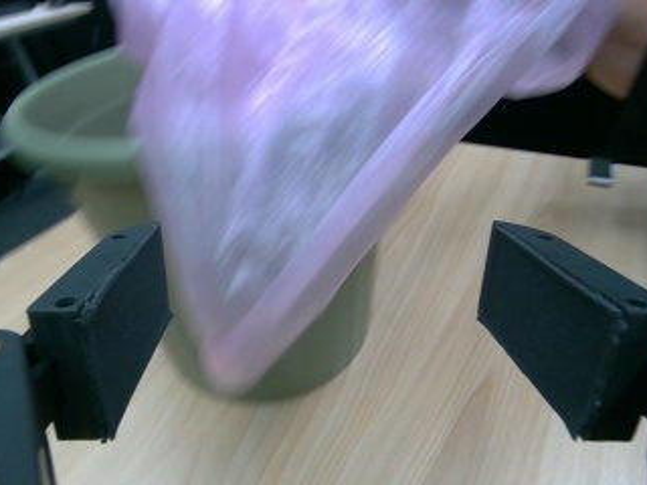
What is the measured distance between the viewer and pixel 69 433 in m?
0.070

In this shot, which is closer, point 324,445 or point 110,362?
point 110,362

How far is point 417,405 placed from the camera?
0.287 m

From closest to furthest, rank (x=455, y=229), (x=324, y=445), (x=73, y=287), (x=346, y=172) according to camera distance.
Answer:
(x=73, y=287)
(x=346, y=172)
(x=324, y=445)
(x=455, y=229)

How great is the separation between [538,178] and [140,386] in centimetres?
42.5

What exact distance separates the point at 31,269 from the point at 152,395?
0.235 m

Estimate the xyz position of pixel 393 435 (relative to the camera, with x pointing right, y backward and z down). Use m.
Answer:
(0.042, -0.271, 0.118)

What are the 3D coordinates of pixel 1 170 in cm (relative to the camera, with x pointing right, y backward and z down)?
(-149.9, -191.5, -33.4)

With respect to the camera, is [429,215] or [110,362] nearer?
[110,362]

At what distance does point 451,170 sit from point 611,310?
1.508 feet

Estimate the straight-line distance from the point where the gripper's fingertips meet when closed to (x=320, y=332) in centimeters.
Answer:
15.7

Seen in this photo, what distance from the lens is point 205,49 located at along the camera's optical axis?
12.2 centimetres

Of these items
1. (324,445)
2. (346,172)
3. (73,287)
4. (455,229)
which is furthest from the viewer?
(455,229)

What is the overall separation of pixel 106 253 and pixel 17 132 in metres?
0.145

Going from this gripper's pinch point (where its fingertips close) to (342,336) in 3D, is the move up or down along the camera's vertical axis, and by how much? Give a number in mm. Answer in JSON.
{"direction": "down", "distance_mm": 53}

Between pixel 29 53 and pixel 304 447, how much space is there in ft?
7.142

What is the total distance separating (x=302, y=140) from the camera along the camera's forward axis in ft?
0.351

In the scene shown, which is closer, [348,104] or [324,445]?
[348,104]

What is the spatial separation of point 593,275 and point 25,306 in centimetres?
44.6

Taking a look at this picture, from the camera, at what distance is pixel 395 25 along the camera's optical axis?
0.421 feet

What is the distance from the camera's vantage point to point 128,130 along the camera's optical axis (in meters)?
0.303

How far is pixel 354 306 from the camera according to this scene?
278 mm

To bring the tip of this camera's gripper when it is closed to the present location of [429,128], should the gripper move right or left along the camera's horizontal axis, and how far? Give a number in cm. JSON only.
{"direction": "right", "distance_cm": 2.5}

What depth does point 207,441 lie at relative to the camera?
27.2 cm

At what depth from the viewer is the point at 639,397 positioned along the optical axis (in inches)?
2.88

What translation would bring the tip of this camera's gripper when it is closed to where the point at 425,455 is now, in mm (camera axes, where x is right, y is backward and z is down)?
(59, -146, 117)

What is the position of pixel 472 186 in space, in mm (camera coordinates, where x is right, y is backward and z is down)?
(155, -474, -58)
